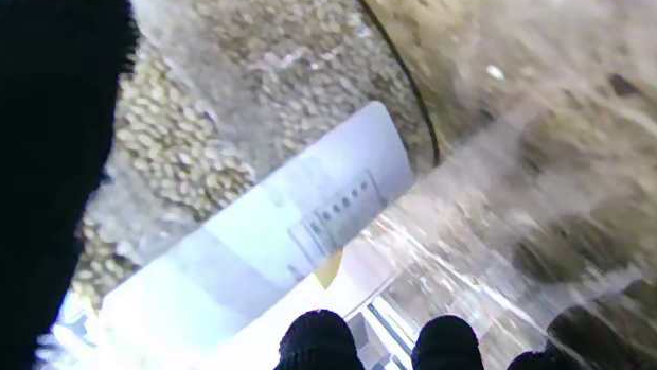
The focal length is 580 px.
camera depth of the spot at pixel (145, 75) (centimeters)	11.1
estimated depth of the spot at pixel (479, 289) (centimeters)	18.6
distance camera to the spot at pixel (192, 137) (centimeters)	11.1
dist the spot at pixel (210, 327) to the spot at pixel (479, 289) (centimeters)	10.0
the spot at pixel (145, 346) depth (from camera) (centimeters)	11.1
depth offset the spot at pixel (436, 215) relative to the spot at pixel (210, 327) (centimeters)	5.3
the spot at pixel (592, 287) observed depth (centimeters)	11.0
